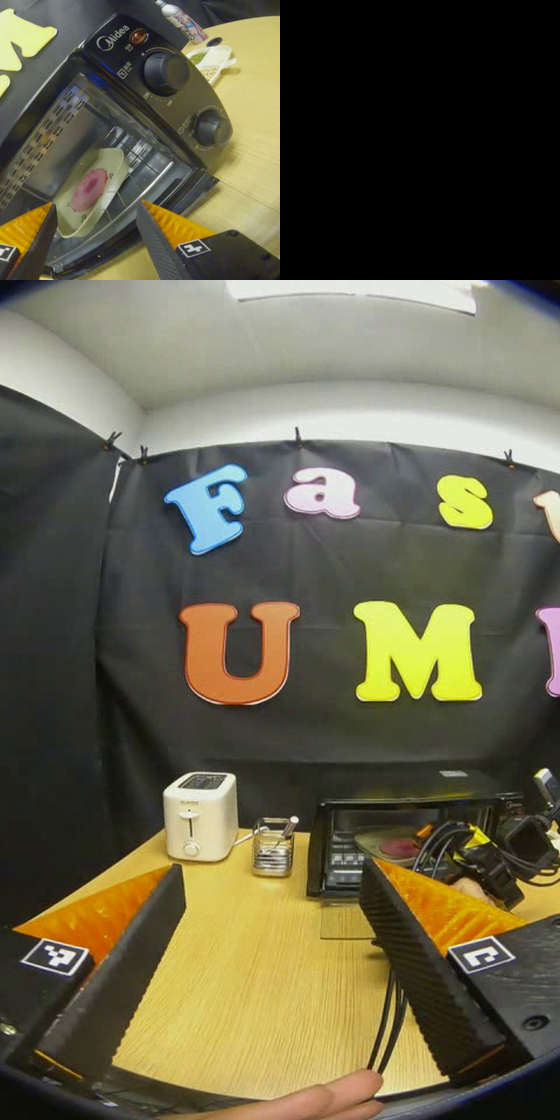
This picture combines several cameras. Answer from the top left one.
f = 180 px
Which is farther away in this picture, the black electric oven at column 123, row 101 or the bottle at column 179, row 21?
the bottle
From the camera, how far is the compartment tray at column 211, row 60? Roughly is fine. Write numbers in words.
thirty-three centimetres
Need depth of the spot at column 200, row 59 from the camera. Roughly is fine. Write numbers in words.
thirty-seven centimetres
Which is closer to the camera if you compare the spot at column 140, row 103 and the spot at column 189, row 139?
the spot at column 140, row 103
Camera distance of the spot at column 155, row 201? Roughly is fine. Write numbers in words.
nineteen centimetres
